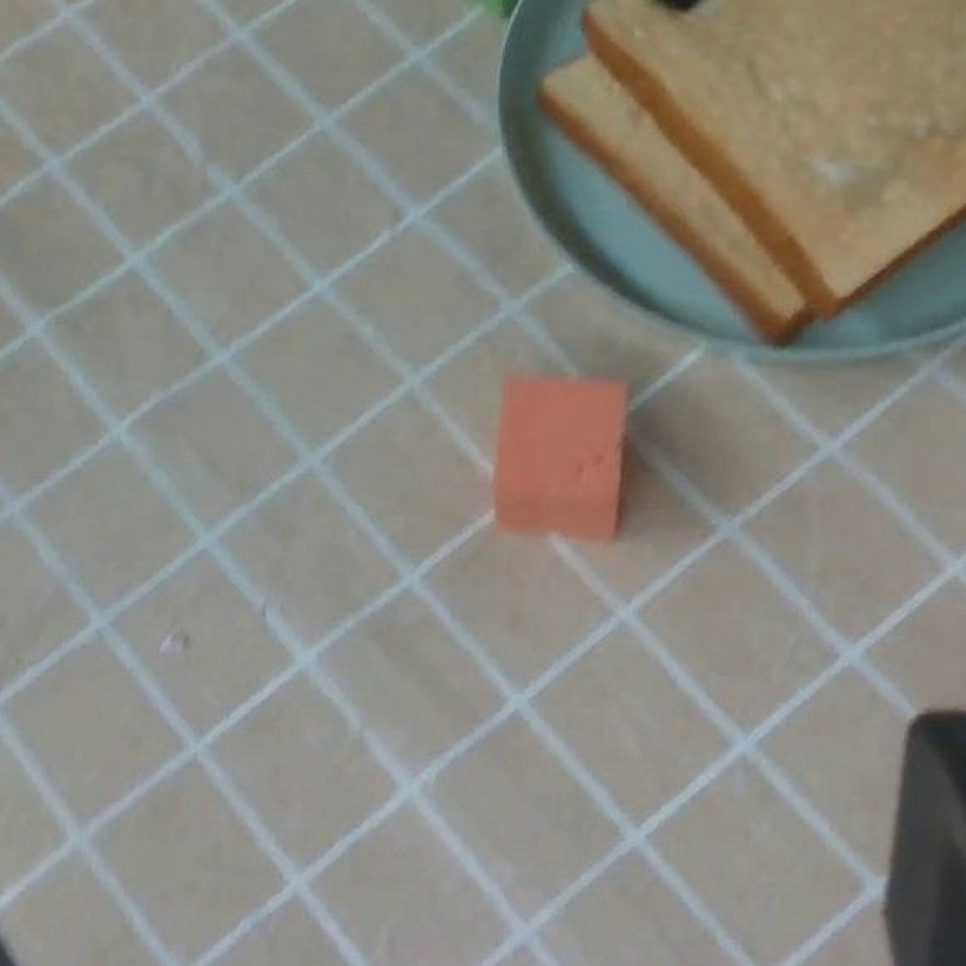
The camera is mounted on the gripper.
If someone pokes the left side of the brown crust at (773, 325) from the camera's perspective, does it slide farther or closer with respect to the orange cube at (563, 412)?
Answer: farther
If every pixel's x is replaced by the image width minus x, which side of the brown crust at (773, 325) does the orange cube at (563, 412) land on, left or right?
Answer: right
